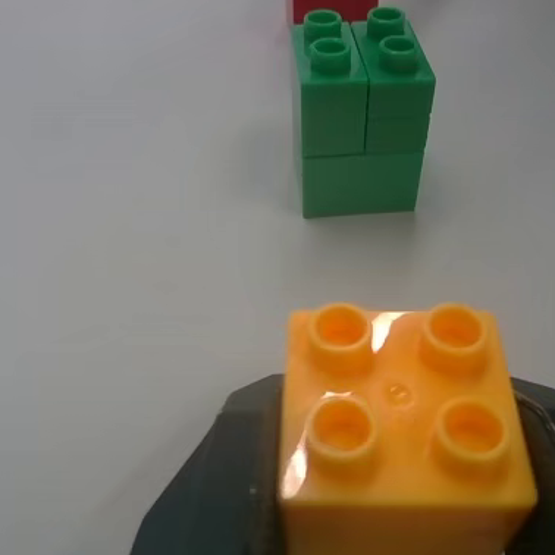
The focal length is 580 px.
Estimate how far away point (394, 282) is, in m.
0.138
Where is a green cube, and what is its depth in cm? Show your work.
Location: (331, 91)
Edges: (298, 83), (368, 82)
Size in pixels = √((368 − 298)² + (83 − 82)²) = 70 px
True size ≈ 1.6 cm
Distance from the camera = focal length × true size / size in pixels = 580 × 1.6 / 70 = 13.3 cm
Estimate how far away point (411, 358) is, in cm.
8.3
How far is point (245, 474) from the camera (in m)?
0.066
